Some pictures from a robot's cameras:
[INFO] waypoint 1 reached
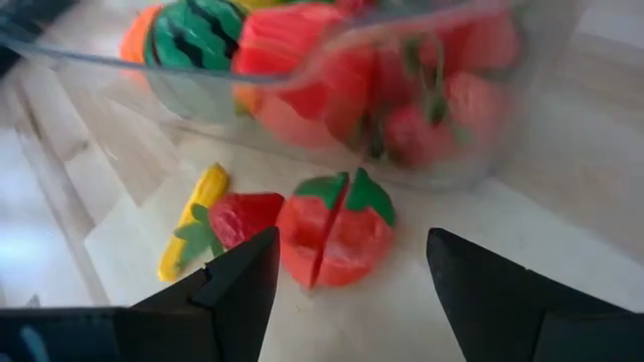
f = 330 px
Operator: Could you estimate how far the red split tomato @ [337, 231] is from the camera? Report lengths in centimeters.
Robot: 10.9 centimetres.
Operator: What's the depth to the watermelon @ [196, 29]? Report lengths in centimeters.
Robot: 14.2 centimetres.
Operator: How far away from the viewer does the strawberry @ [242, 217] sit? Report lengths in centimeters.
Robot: 14.2 centimetres.
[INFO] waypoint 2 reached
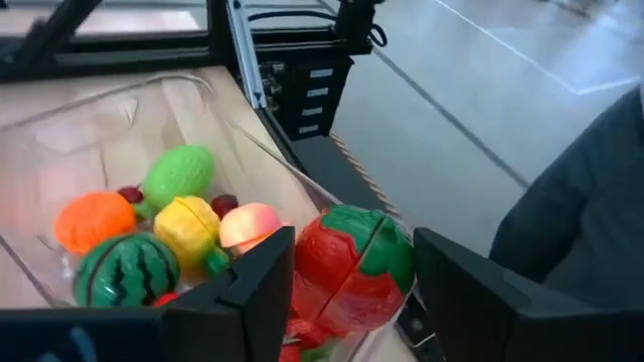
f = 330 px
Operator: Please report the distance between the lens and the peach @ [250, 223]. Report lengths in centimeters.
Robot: 25.3 centimetres.
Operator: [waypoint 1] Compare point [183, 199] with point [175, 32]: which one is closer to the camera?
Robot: Point [175, 32].
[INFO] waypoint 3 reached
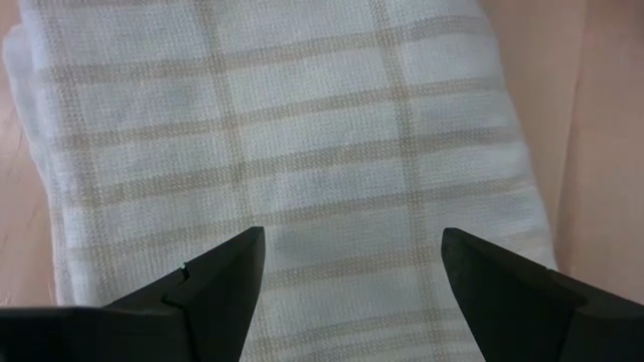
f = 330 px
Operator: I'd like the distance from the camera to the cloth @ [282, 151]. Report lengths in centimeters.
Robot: 11.7 centimetres.
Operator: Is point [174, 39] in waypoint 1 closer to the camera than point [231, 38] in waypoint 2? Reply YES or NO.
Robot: YES.
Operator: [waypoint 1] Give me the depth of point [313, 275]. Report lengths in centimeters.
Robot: 11.9 centimetres.
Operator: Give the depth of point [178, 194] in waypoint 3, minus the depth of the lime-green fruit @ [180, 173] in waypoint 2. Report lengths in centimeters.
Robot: -16.9 centimetres.
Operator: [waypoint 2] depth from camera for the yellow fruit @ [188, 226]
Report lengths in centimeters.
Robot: 25.0 centimetres.
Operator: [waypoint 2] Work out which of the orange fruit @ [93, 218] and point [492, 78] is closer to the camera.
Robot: The orange fruit @ [93, 218].
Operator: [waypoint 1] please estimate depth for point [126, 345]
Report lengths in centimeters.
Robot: 3.6 centimetres.
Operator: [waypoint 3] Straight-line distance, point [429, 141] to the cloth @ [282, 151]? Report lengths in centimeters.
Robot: 5.2 centimetres.
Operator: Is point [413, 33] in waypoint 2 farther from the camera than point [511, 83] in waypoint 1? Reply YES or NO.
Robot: YES.
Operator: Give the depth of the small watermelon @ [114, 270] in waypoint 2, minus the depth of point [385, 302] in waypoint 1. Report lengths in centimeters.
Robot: 6.9 centimetres.
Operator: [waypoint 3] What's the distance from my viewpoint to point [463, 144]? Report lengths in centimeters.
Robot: 11.6 centimetres.
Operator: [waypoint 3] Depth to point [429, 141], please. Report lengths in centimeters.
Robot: 11.6 centimetres.
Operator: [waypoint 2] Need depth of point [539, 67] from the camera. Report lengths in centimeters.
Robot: 310.9 centimetres.
